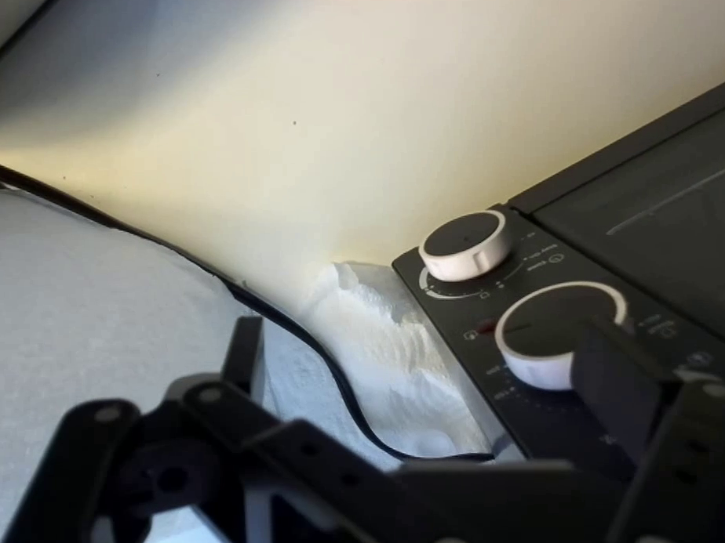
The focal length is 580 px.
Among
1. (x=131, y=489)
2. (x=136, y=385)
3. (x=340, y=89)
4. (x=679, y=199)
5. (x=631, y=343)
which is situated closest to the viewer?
(x=131, y=489)

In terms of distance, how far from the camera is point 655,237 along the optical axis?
256 millimetres

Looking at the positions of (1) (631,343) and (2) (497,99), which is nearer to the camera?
(1) (631,343)

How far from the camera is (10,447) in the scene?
6.88 inches

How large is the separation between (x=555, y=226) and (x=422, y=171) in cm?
8.2

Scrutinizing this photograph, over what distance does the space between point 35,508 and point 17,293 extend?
0.520ft

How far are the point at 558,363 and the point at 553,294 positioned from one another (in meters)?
0.033

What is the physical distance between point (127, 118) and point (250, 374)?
8.94 inches

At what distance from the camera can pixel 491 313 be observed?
0.792ft

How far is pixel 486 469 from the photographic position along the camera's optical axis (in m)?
0.099

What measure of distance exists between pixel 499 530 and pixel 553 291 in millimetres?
137

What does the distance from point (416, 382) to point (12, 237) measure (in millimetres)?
236

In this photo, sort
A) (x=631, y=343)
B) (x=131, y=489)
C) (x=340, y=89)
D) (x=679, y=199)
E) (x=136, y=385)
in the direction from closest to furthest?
(x=131, y=489) < (x=631, y=343) < (x=136, y=385) < (x=679, y=199) < (x=340, y=89)

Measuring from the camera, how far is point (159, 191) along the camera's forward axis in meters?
0.313

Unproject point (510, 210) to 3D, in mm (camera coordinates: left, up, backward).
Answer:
(-77, 32, -310)

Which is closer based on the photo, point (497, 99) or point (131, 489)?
point (131, 489)

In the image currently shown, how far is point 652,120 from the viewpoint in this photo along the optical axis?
0.336 metres

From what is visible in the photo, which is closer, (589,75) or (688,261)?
(688,261)

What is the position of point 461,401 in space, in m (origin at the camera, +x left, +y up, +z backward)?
(-0.061, -0.082, -0.367)

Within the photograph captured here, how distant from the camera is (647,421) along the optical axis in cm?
13.3

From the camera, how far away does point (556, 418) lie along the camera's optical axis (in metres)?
0.184

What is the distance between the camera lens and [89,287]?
0.241 m

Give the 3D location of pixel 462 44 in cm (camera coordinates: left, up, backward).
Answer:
(-5.2, 12.1, -31.2)
